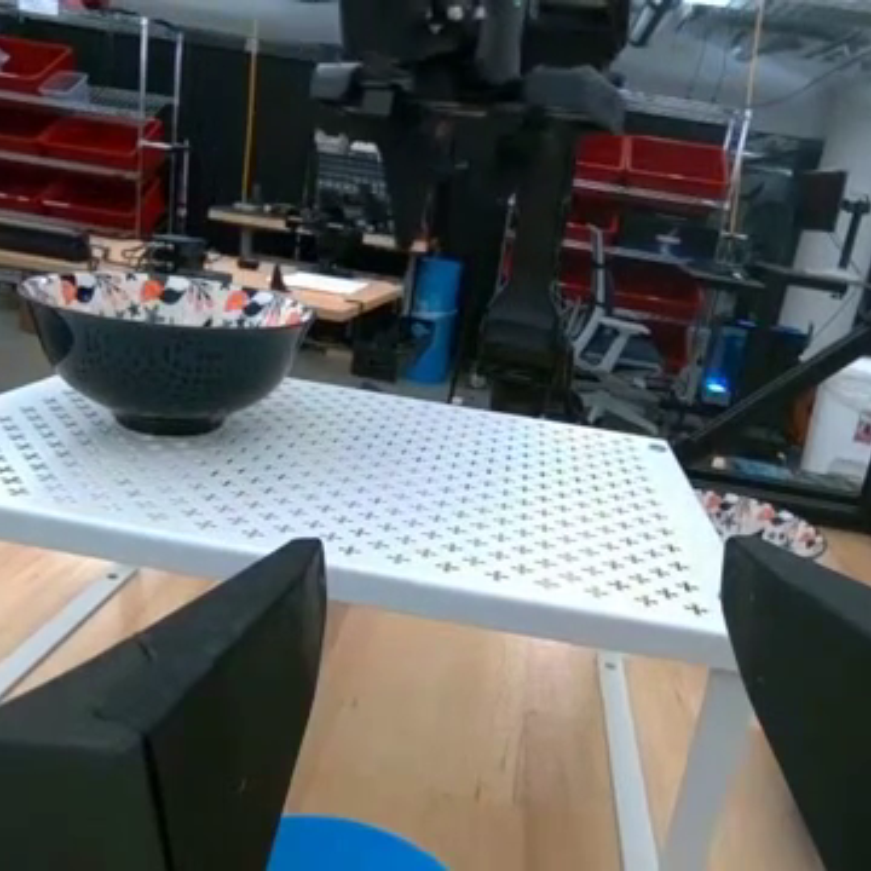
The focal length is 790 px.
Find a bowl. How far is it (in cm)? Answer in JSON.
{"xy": [172, 347], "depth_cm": 29.1}
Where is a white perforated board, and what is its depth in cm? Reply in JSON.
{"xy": [516, 523], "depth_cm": 29.1}
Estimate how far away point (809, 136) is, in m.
3.47
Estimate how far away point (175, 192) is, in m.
3.56
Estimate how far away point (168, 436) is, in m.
0.32
